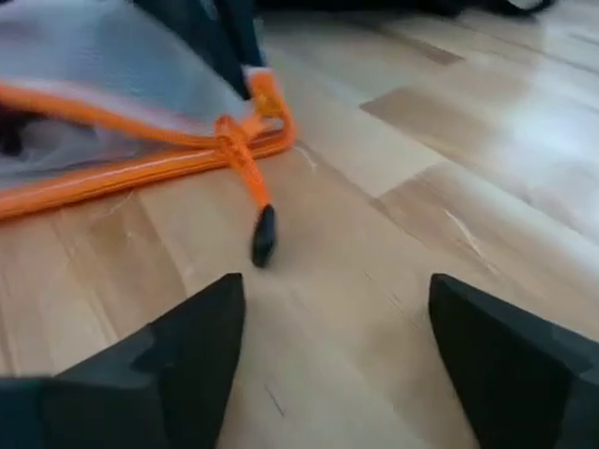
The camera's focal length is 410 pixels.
- Give me the difference in range between the point at x=237, y=182 and the point at x=486, y=364, the first being farther. [mm] Answer in a sentence.
- The point at x=237, y=182 is more remote from the camera than the point at x=486, y=364 by 76 mm.
- How far away does the point at x=305, y=114 sit from the point where this was shot? [mm] Answer in a sentence.
- The photo places the point at x=305, y=114 at a depth of 192 mm.
- Is the point at x=547, y=233 in front of the point at x=265, y=170, as seen from the camera? Write 1 for yes and 0 for no.
- 1
- Let me know the depth of the point at x=241, y=270. [mm] Answer in a sentence.
- From where the picture was taken, the point at x=241, y=270 is about 125 mm away.
- Find the distance between the point at x=305, y=114 and the point at x=486, y=364. [mm] Answer in a sentence.
- The vector from the point at x=305, y=114 to the point at x=486, y=364 has a length of 142 mm.
- What depth does the camera see the point at x=268, y=268 at? [mm] Answer in a sentence.
- The camera is separated from the point at x=268, y=268 by 125 mm.
- How far apart are the point at x=237, y=182 and the point at x=241, y=270 in real space, point to point? [mm] Answer in a sentence.
- The straight-line distance between the point at x=237, y=182 and the point at x=241, y=270 is 44 mm.
